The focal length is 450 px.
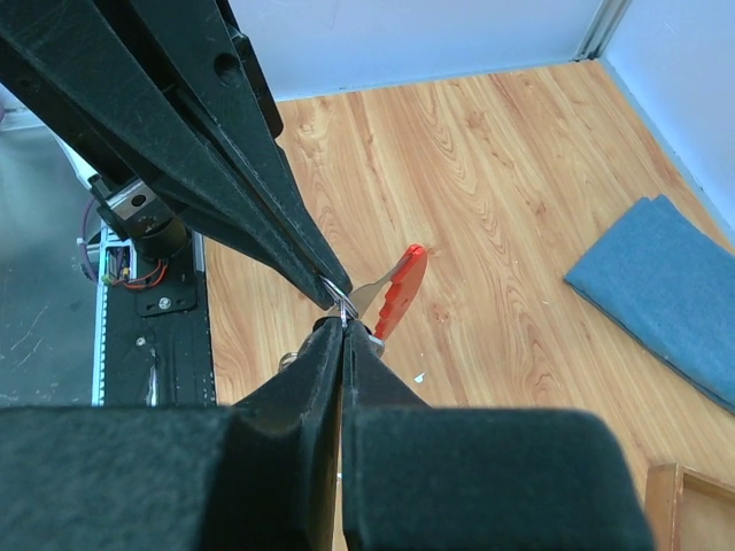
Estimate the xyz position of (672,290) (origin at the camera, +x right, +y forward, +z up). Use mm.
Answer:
(389, 558, -23)

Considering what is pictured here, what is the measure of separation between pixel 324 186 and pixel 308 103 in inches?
6.74

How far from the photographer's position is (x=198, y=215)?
0.181 metres

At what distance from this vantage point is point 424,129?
0.697 m

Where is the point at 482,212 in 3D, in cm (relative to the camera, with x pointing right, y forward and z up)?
(16.6, 62.4, 8.3)

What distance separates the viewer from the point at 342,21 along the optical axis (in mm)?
689

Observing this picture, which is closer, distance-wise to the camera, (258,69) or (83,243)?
(258,69)

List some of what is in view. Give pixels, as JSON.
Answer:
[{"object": "keyring", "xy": [400, 290]}, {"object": "thin silver ring", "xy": [339, 296]}]

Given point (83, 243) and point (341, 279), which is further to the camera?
point (83, 243)

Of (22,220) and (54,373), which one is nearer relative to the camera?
(54,373)

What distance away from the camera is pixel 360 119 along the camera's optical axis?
0.702m

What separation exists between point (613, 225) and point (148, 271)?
612 millimetres

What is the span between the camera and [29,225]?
0.587 m

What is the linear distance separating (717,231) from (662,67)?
28.1 centimetres

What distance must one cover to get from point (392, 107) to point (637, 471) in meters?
0.591

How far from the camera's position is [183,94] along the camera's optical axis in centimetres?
13.1

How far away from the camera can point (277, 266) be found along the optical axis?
16.8 centimetres

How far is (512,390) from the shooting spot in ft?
1.662
